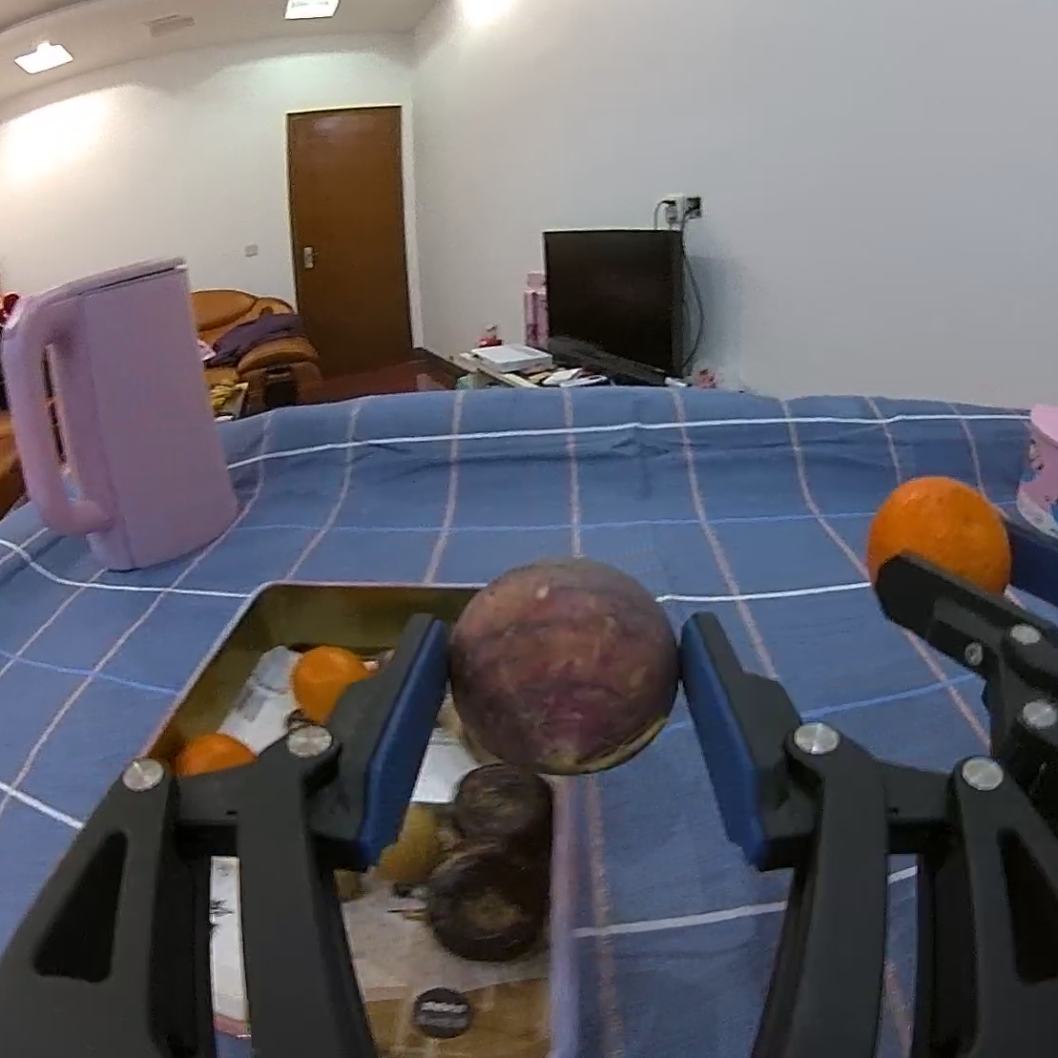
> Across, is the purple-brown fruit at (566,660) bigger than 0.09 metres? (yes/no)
No.
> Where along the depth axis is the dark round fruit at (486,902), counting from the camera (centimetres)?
13.4 centimetres.
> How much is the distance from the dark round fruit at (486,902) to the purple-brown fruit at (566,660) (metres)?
0.096 metres.
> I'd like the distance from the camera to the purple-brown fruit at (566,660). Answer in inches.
4.1 inches.
